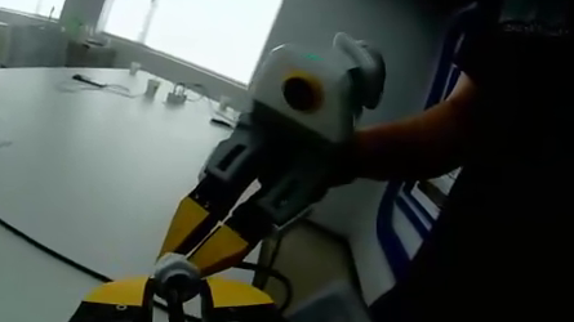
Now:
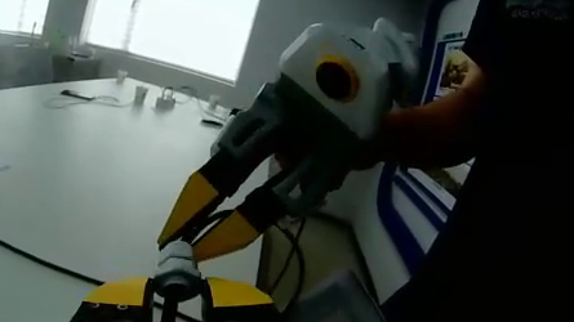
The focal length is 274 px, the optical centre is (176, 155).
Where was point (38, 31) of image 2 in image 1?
[55, 15]
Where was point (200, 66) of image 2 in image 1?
[214, 66]
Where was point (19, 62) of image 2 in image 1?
[34, 44]
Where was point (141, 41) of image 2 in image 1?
[157, 36]
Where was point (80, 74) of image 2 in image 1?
[94, 61]
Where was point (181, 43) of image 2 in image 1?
[197, 41]
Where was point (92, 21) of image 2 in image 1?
[110, 10]
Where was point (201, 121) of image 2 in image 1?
[211, 120]
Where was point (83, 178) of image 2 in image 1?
[86, 162]
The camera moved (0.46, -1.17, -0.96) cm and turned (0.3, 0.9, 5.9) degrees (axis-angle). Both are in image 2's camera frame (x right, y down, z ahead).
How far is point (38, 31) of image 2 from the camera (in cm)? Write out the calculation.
Same point in image 1: (55, 15)
Lens distortion: too large to triangulate
Depth by eye ≈ 292.4 cm
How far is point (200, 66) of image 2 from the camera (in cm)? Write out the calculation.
Same point in image 1: (214, 66)
Lens distortion: small
Without the rotation = (214, 66) rotated by (-0.3, -0.9, -5.9) degrees = (200, 65)
Shift in y = 65 - 66 = -1 px, too small to triangulate
Depth by eye ≈ 243.2 cm
